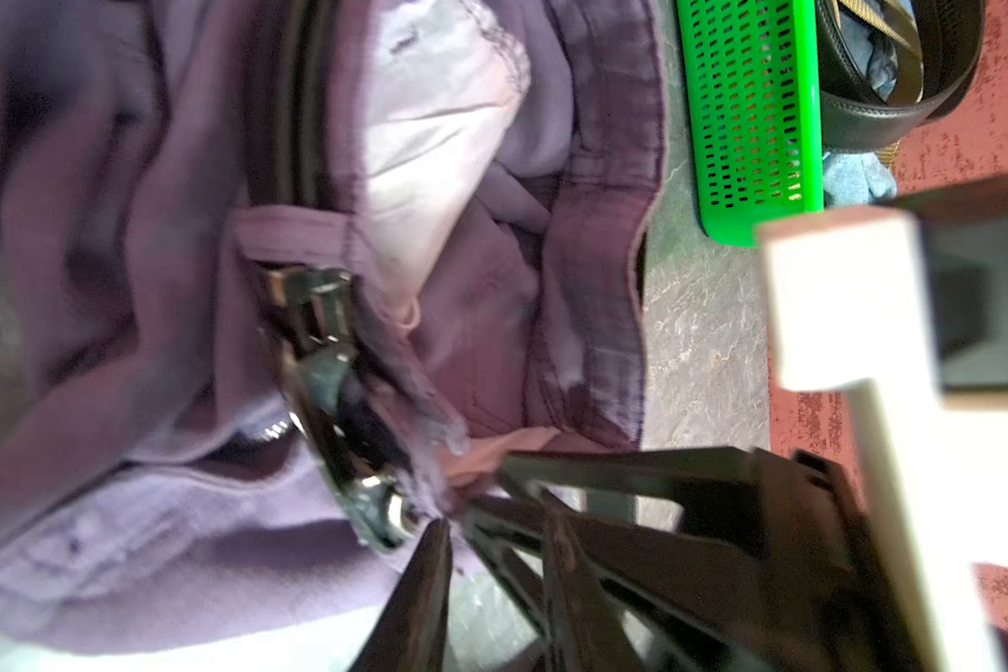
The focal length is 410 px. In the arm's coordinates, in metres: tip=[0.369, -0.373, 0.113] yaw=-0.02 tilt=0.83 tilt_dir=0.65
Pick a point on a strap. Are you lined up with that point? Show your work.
Strap: at (286, 106)
Going straight down, the gripper lands at: (423, 487)
Error right in the picture ≈ -0.039 m
Error up in the picture ≈ 0.095 m
Picture right, in the arm's axes = (cos(yaw), sin(yaw)) = (cos(-0.02), sin(-0.02)) = (1.000, -0.020)
Picture up, in the arm's axes = (-sin(yaw), cos(yaw)) = (0.020, 1.000)
Move = error right * picture right + error up * picture up = -0.039 * (1.000, -0.020) + 0.095 * (0.020, 1.000) = (-0.037, 0.096) m
New position = tip + move = (0.369, -0.373) + (-0.037, 0.096) = (0.332, -0.277) m
Length of the move = sqrt((-0.037)^2 + 0.096^2) = 0.103 m
Lined up (within 0.02 m)? 0.103 >= 0.02, so no
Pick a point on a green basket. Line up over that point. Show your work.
Green basket: at (749, 74)
Going straight down, the gripper lands at: (423, 487)
Error right in the picture ≈ 0.269 m
Error up in the picture ≈ 0.210 m
Picture right, in the arm's axes = (cos(yaw), sin(yaw)) = (cos(-0.02), sin(-0.02)) = (1.000, -0.020)
Picture up, in the arm's axes = (-sin(yaw), cos(yaw)) = (0.020, 1.000)
Move = error right * picture right + error up * picture up = 0.269 * (1.000, -0.020) + 0.210 * (0.020, 1.000) = (0.273, 0.205) m
New position = tip + move = (0.369, -0.373) + (0.273, 0.205) = (0.642, -0.168) m
Length of the move = sqrt(0.273^2 + 0.205^2) = 0.341 m
Lined up to begin with (within 0.02 m)? 0.341 >= 0.02, so no
